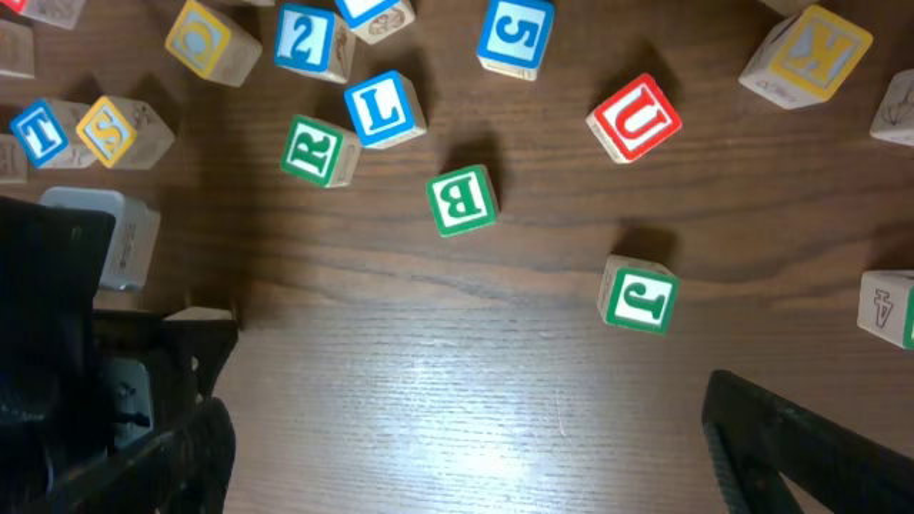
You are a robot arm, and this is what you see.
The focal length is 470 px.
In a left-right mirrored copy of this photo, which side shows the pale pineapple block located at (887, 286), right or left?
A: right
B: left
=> B
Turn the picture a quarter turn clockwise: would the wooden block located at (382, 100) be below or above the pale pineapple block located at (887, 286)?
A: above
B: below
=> A
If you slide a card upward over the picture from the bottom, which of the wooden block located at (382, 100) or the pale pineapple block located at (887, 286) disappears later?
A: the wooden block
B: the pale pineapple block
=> A
